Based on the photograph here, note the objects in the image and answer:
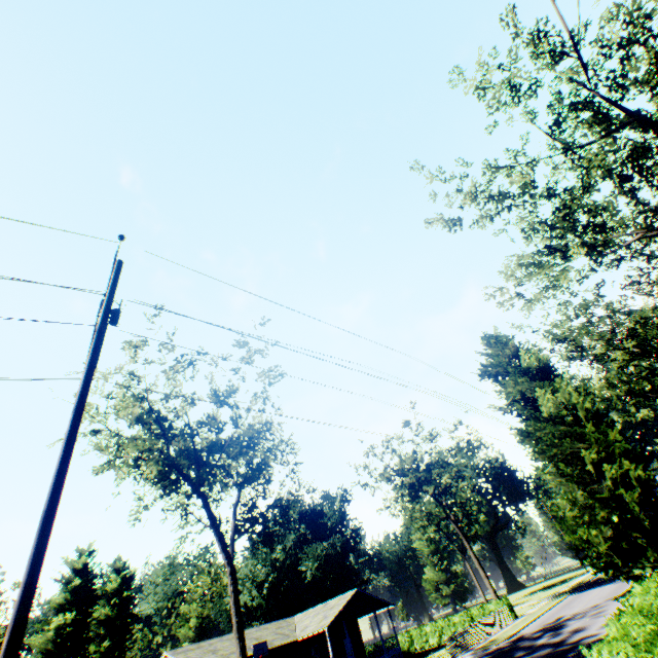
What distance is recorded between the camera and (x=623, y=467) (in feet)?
53.0

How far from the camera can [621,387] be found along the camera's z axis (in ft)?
127

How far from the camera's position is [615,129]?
14555 mm

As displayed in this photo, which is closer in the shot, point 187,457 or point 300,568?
point 187,457

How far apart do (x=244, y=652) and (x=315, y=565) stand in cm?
3373

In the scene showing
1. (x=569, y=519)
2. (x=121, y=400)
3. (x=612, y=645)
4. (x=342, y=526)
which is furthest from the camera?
(x=342, y=526)

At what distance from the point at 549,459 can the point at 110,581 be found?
238 feet

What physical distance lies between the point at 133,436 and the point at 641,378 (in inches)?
2053

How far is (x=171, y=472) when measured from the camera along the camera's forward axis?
76.6 feet

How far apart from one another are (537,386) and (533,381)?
0.36 meters

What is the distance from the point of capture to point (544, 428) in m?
18.8

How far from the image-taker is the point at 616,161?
16219mm

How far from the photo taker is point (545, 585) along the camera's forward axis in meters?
65.1

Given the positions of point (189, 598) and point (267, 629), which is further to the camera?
point (189, 598)

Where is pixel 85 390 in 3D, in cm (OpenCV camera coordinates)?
(-442, 111, 598)

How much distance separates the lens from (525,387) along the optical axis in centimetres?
2064

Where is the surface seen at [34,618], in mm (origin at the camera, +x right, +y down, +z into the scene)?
(-70506, 69275, 78750)

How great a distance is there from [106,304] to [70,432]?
321 centimetres

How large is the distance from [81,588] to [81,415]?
6580 cm

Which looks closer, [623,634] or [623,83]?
[623,634]

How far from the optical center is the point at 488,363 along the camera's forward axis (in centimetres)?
2436

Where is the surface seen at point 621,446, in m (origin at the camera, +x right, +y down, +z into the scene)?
(14.31, 5.76, 16.09)

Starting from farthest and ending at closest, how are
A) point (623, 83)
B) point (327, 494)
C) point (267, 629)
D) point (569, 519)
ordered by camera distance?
point (327, 494), point (267, 629), point (569, 519), point (623, 83)
